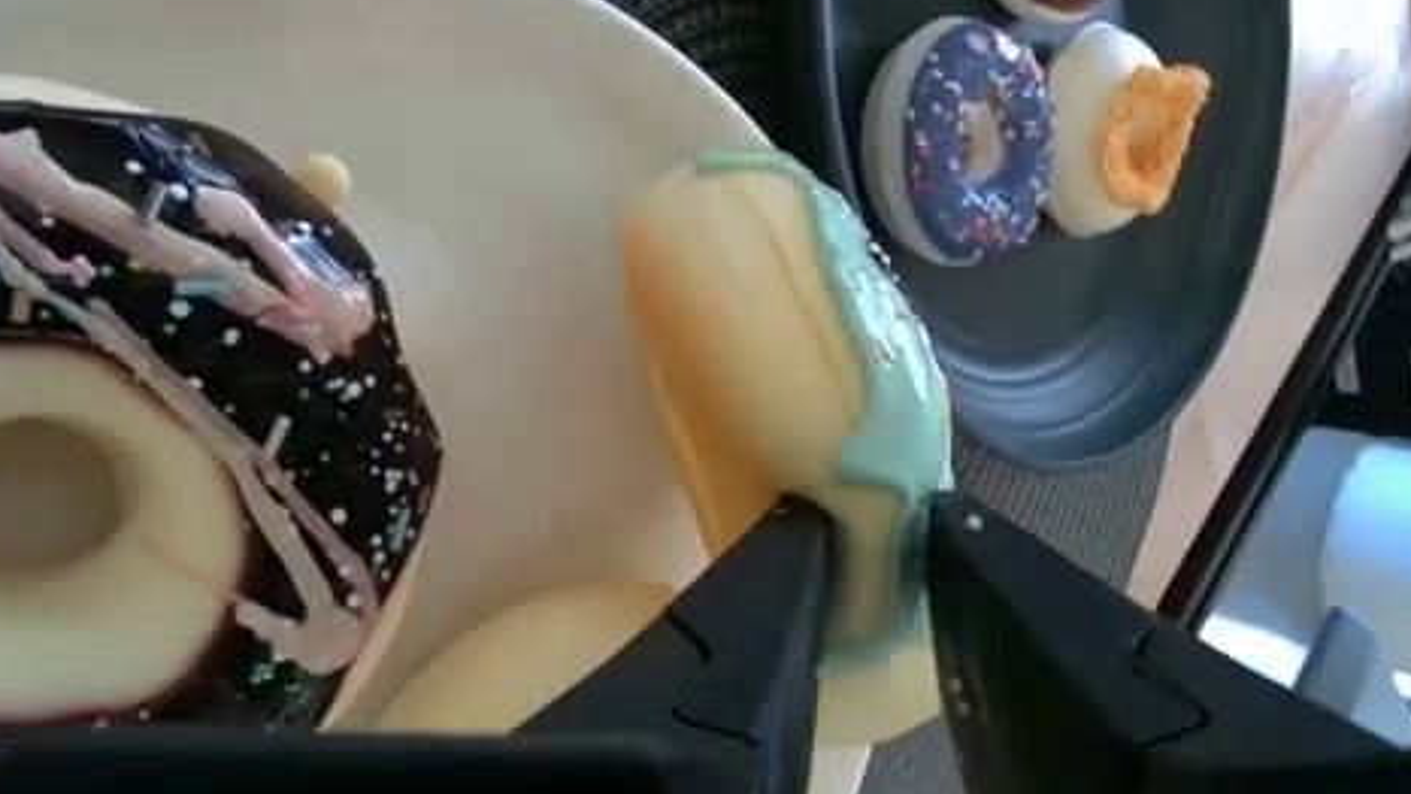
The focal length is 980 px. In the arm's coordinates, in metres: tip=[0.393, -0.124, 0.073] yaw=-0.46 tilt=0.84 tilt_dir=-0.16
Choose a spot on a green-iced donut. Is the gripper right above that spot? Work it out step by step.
Green-iced donut: pixel (806, 425)
Going straight down, the gripper lands at: (520, 448)
Gap right in the picture ≈ -0.008 m (measured parallel to the ground, though from here the point appears right of the landing spot)
Gap up in the picture ≈ 0.013 m
Picture right, in the arm's axes = (cos(yaw), sin(yaw)) = (cos(-0.46), sin(-0.46)) = (0.896, -0.444)
Picture up, in the arm's axes = (-sin(yaw), cos(yaw)) = (0.444, 0.896)
Move = gap right × picture right + gap up × picture up = -0.008 × (0.896, -0.444) + 0.013 × (0.444, 0.896) = (-0.001, 0.015) m
Goal = tip + move = (0.393, -0.124) + (-0.001, 0.015) = (0.392, -0.109) m
Distance to move = √((-0.001)² + 0.015²) = 0.015 m
Lined up (within 0.02 m)? 0.015 < 0.02, so yes
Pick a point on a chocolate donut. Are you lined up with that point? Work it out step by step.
Chocolate donut: pixel (49, 462)
Going straight down, the gripper lands at: (520, 448)
Gap right in the picture ≈ -0.065 m
Gap up in the picture ≈ 0.011 m
Picture right, in the arm's axes = (cos(yaw), sin(yaw)) = (cos(-0.46), sin(-0.46)) = (0.896, -0.444)
Picture up, in the arm's axes = (-sin(yaw), cos(yaw)) = (0.444, 0.896)
Move = gap right × picture right + gap up × picture up = -0.065 × (0.896, -0.444) + 0.011 × (0.444, 0.896) = (-0.053, 0.039) m
Goal = tip + move = (0.393, -0.124) + (-0.053, 0.039) = (0.340, -0.085) m
Distance to move = √((-0.053)² + 0.039²) = 0.066 m
Lined up (within 0.02 m)? 0.066 ≥ 0.02, so no
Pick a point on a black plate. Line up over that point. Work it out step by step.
Black plate: pixel (1264, 80)
Going straight down, the gripper lands at: (520, 448)
Gap right in the picture ≈ 0.226 m
Gap up in the picture ≈ 0.076 m
Picture right, in the arm's axes = (cos(yaw), sin(yaw)) = (cos(-0.46), sin(-0.46)) = (0.896, -0.444)
Picture up, in the arm's axes = (-sin(yaw), cos(yaw)) = (0.444, 0.896)
Move = gap right × picture right + gap up × picture up = 0.226 × (0.896, -0.444) + 0.076 × (0.444, 0.896) = (0.236, -0.032) m
Goal = tip + move = (0.393, -0.124) + (0.236, -0.032) = (0.629, -0.156) m
Distance to move = √(0.236² + (-0.032)²) = 0.238 m
Lined up before the move (within 0.02 m)? 0.238 ≥ 0.02, so no
